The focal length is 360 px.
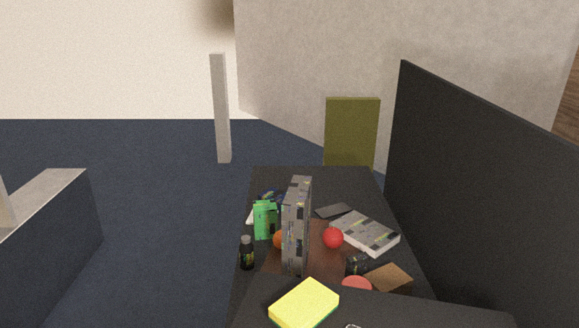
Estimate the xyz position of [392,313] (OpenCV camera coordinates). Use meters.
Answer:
(0.178, 0.260, 0.625)

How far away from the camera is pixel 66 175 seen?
2.41m

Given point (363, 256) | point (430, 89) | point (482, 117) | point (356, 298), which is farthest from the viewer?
point (430, 89)

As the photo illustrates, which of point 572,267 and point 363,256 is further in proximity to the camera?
point 363,256

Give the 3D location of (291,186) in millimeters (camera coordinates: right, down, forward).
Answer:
(5, 66, 1038)

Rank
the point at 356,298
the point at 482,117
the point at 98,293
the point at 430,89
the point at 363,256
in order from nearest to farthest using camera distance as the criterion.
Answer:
the point at 356,298 < the point at 482,117 < the point at 363,256 < the point at 430,89 < the point at 98,293

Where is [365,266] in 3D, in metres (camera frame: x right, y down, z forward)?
(0.230, 0.311, 1.090)

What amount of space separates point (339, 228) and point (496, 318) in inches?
27.64

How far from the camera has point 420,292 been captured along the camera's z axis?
1059 millimetres

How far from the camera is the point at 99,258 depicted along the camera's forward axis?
2.58 meters

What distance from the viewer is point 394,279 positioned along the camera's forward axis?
3.397 ft

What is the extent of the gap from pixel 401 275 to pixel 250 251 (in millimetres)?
455

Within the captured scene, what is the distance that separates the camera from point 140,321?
2085 mm

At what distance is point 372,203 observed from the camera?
1.52 m

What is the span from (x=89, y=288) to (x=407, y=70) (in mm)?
2295

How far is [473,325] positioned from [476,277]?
0.47 m

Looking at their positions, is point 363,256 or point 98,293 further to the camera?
point 98,293

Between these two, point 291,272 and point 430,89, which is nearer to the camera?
point 291,272

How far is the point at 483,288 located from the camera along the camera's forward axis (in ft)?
3.21

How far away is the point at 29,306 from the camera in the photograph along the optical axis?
1.96 m

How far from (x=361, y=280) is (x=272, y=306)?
1.259 feet

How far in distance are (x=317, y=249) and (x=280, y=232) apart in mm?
141

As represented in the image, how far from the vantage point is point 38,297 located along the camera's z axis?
2.03 m
